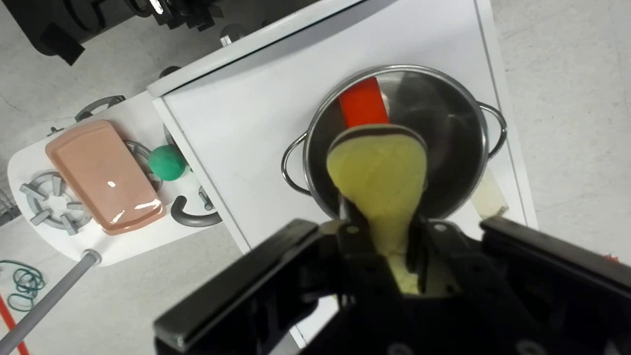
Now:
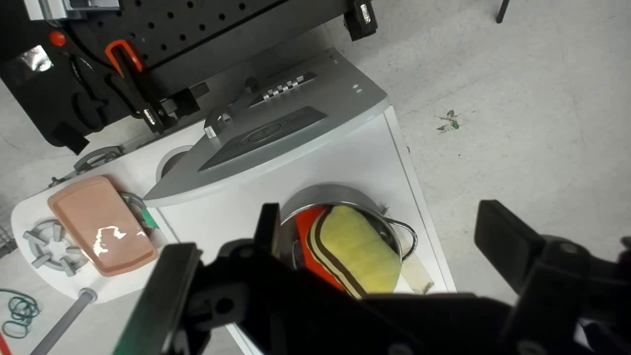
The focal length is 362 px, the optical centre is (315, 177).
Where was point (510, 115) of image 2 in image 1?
[547, 74]
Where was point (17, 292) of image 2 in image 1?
[22, 264]
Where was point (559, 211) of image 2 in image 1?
[595, 183]
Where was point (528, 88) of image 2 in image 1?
[568, 43]
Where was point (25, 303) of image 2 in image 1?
[31, 276]
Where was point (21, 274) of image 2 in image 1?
[26, 244]
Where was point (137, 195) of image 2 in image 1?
[143, 144]
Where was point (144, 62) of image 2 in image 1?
out of view
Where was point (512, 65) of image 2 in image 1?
[552, 17]
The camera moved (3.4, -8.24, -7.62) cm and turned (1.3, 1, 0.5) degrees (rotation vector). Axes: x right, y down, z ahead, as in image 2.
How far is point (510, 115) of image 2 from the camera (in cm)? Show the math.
Match in image 1: (547, 74)
Lens distortion: small
Corrected for the turn = (547, 74) rotated by (-1.3, -1, -0.5) degrees = (536, 82)
Shift in y = 82 − 115 = -33 px
Pixels from centre = 82 − 177 = -95 px
Depth = (focal length × move down − pixels from centre × move ahead) / shift = (362 × (-8.24) − (-95) × (-7.62)) / (-33) = (-2982.88 − 723.9) / (-33) = -3706.78 / (-33) = 112.3 cm
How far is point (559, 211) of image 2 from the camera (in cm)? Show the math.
Match in image 1: (595, 183)
Lens distortion: small
Corrected for the turn = (595, 183) rotated by (-1.3, -1, -0.5) degrees = (585, 189)
Shift in x = 585 − 559 = 26 px
Pixels from centre = 585 − 315 = 270 px
Depth = (focal length × move right − pixels from centre × move ahead) / shift = (362 × 3.4 − 270 × (-7.62)) / 26 = (1230.8 − (-2057.4)) / 26 = 3288.2 / 26 = 126.5 cm
